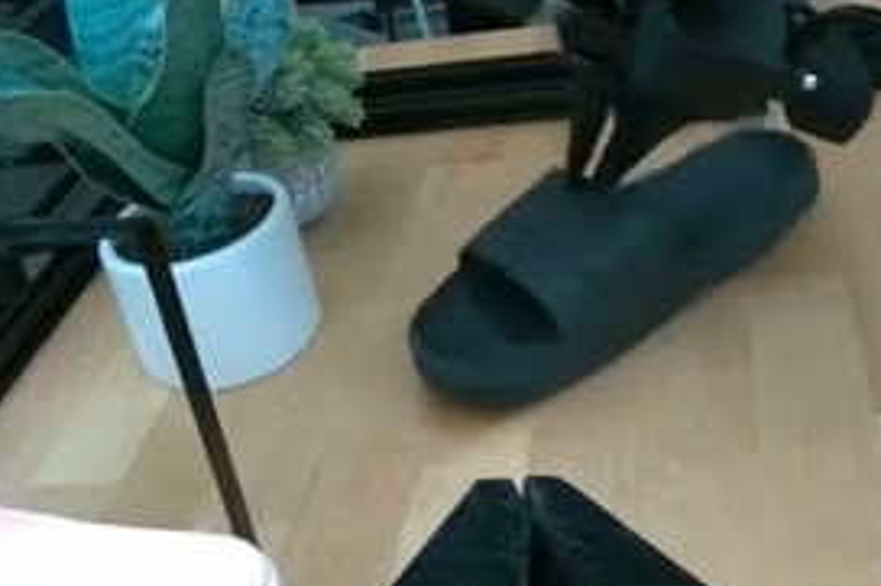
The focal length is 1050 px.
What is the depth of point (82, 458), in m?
0.510
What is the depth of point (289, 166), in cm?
59.2
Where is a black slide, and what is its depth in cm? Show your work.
Pixel: (591, 260)
Edge pixels: (553, 173), (658, 325)
Span in pixels = √((658 - 553)² + (325 - 173)²) = 185 px
Physical span ≈ 8.9 cm
Depth = focal length · physical span / span in pixels = 1050 · 8.9 / 185 = 50.5 cm
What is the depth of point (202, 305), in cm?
50.4
